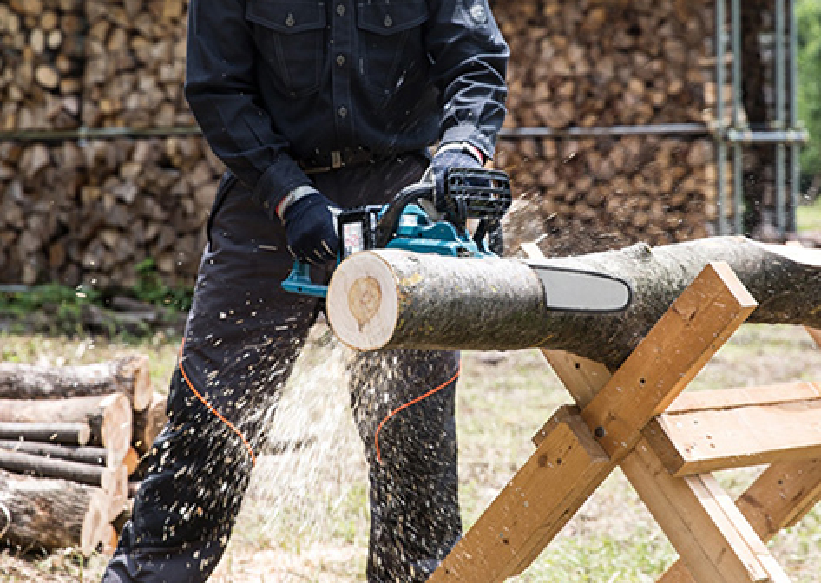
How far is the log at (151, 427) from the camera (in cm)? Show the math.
Opposite edges: (164, 394), (133, 445)
Actual span ≈ 20.7 cm
Span in pixels = √((164 - 133)² + (445 - 394)²) = 60 px
Focal length ≈ 2020 px
Distance = focal length · actual span / span in pixels = 2020 · 20.7 / 60 = 696.9 cm
